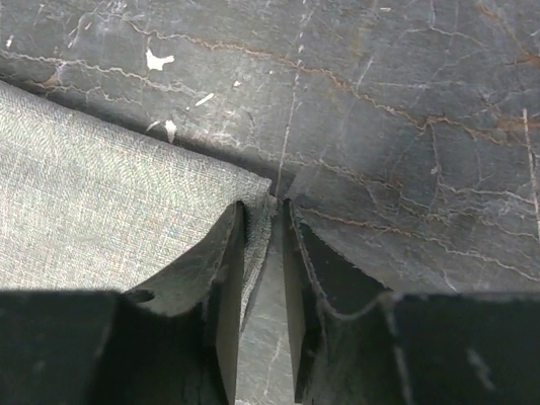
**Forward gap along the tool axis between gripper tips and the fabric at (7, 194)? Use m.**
0.018m

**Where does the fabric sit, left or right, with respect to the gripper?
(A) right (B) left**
B

